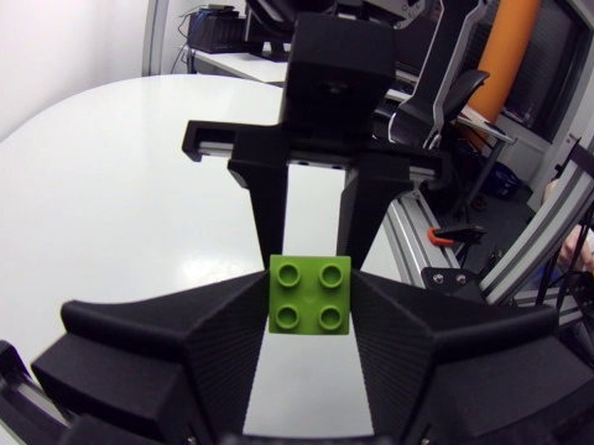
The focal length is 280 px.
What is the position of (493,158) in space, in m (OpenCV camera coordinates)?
(1.308, -0.402, 1.509)

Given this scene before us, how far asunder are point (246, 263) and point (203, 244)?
0.197 ft

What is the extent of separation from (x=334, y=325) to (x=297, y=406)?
0.173 metres

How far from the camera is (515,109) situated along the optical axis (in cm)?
224.8

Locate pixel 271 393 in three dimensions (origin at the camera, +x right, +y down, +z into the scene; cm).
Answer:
(-2.4, 15.6, 22.1)

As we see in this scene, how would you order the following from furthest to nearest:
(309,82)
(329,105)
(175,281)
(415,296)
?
(175,281)
(329,105)
(309,82)
(415,296)

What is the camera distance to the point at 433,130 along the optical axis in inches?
14.32

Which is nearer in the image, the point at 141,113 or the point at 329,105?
the point at 329,105

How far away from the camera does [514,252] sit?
20.0 cm

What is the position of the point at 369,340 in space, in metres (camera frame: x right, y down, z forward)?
(0.022, 0.037, 0.080)

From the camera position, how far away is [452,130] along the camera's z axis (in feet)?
5.029

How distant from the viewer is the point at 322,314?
10.6 centimetres

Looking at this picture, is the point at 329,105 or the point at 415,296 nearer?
the point at 415,296

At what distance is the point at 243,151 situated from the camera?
13.8 centimetres

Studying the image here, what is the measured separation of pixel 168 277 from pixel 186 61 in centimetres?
140.0

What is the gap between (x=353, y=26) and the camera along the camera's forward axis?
0.297 ft

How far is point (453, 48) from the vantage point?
0.842 ft

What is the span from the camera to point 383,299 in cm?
7.0

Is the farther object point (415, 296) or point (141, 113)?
point (141, 113)

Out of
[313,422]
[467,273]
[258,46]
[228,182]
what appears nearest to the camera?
[313,422]

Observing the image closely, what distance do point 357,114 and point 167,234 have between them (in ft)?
0.934

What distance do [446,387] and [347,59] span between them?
104mm
